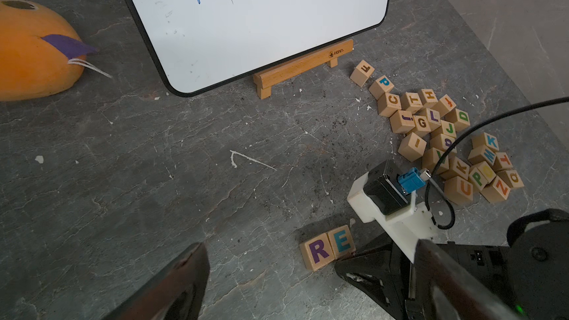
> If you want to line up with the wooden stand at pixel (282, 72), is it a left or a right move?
From what I can see, left.
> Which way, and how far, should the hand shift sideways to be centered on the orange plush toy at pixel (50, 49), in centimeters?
Maybe 27.2 cm to the left.
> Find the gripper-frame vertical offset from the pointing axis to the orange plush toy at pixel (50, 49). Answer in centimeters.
You'd move 5.5 cm up.
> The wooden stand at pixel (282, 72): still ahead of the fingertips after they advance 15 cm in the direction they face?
Yes.
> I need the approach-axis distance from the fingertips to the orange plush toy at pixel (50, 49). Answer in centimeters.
18.0 cm more.
